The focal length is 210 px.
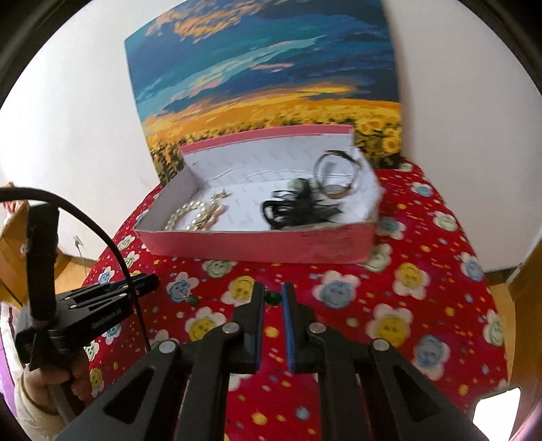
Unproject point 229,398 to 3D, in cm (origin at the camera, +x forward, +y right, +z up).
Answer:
(11.9, -3.2, -12.3)

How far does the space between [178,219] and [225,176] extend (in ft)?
0.355

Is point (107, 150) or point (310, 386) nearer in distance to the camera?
point (310, 386)

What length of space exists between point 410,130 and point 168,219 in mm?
457

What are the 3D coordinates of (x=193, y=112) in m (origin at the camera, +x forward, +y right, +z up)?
(0.311, -0.141, 0.223)

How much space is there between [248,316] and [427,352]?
0.146 metres

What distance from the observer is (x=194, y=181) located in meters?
0.353

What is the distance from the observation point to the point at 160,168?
1.308ft

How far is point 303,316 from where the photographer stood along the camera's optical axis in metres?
0.085

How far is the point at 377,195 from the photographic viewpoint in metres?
0.178

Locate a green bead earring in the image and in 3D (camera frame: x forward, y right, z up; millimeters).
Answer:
(272, 299), at (122, 0, -39)

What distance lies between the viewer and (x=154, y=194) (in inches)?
16.08

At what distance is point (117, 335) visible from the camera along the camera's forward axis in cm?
17.0

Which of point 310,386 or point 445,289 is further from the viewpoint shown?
point 445,289

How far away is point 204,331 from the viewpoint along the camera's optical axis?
167 mm

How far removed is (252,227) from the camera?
0.254m

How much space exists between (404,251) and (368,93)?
0.798 ft

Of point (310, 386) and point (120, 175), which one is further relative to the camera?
point (120, 175)
